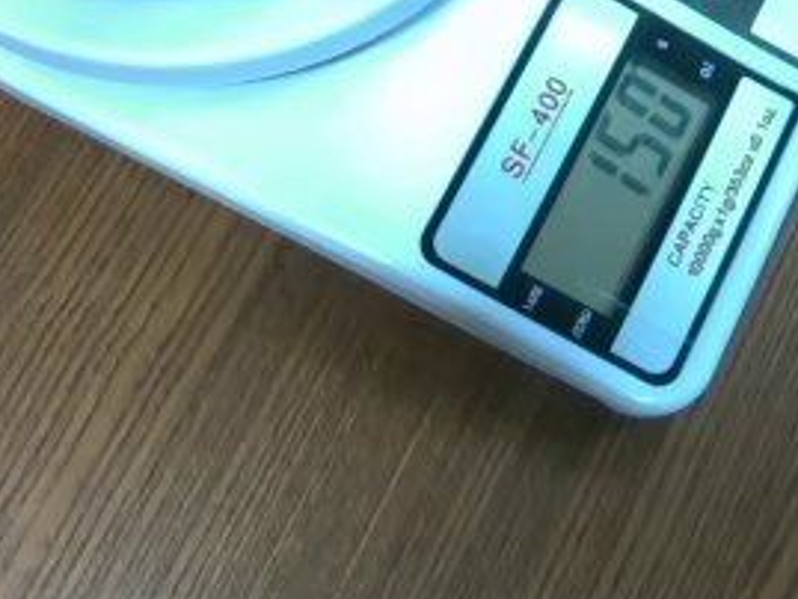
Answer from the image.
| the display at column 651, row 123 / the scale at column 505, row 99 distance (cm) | 3 |
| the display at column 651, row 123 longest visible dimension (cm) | 5 |
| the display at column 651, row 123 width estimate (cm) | 2 |
